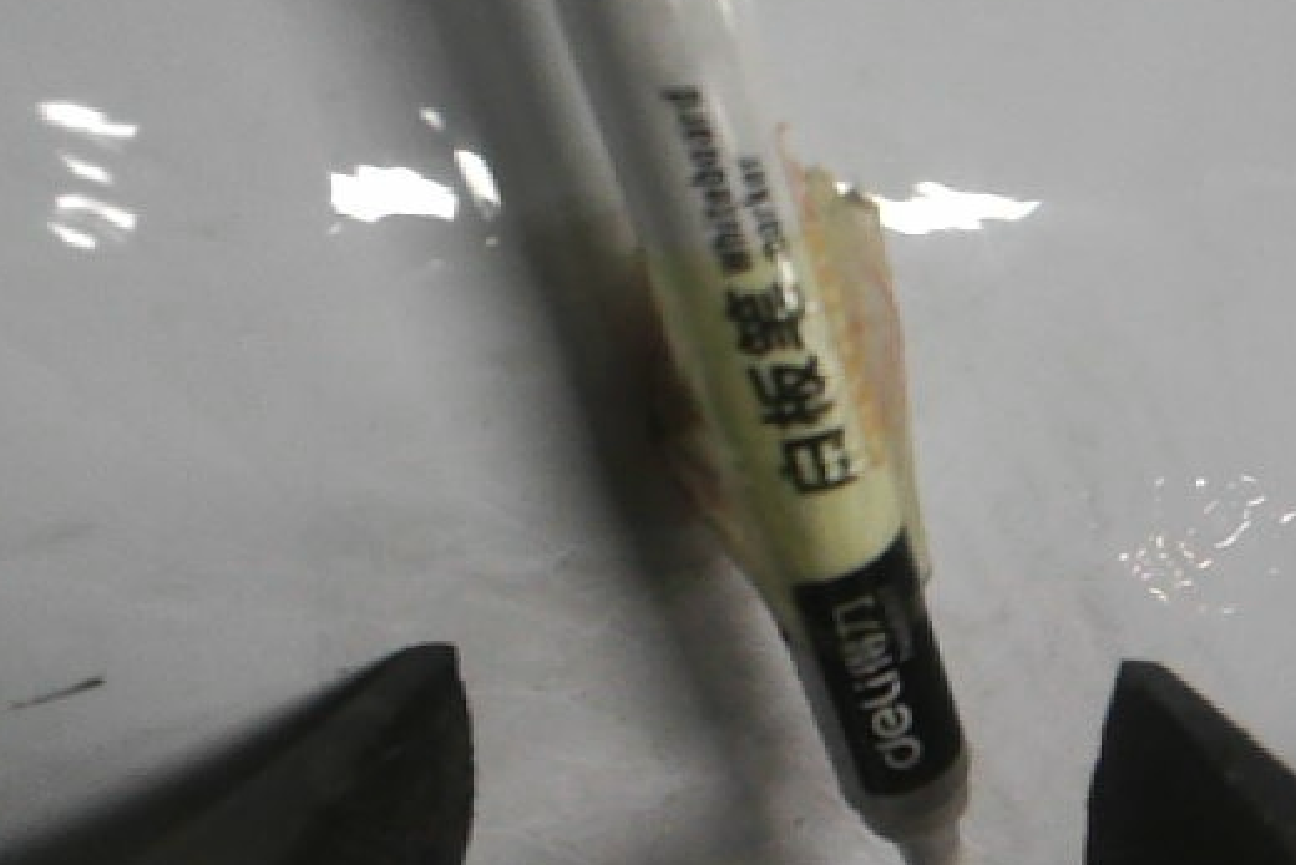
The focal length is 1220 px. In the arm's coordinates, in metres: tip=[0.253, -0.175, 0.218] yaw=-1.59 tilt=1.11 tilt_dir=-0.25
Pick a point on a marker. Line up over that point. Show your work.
Marker: pixel (811, 492)
Where the gripper would land: (657, 846)
Gap right in the picture ≈ -0.007 m (measured parallel to the ground, though from here the point appears right of the landing spot)
Gap up in the picture ≈ 0.013 m
Picture right, in the arm's axes = (cos(yaw), sin(yaw)) = (cos(-1.59), sin(-1.59)) = (-0.019, -1.000)
Picture up, in the arm's axes = (-sin(yaw), cos(yaw)) = (1.000, -0.019)
Move = gap right × picture right + gap up × picture up = -0.007 × (-0.019, -1.000) + 0.013 × (1.000, -0.019) = (0.013, 0.007) m
Goal = tip + move = (0.253, -0.175) + (0.013, 0.007) = (0.266, -0.168) m
Length of the move = √(0.013² + 0.007²) = 0.015 m
Lined up before moving (within 0.02 m)? 0.015 < 0.02, so yes
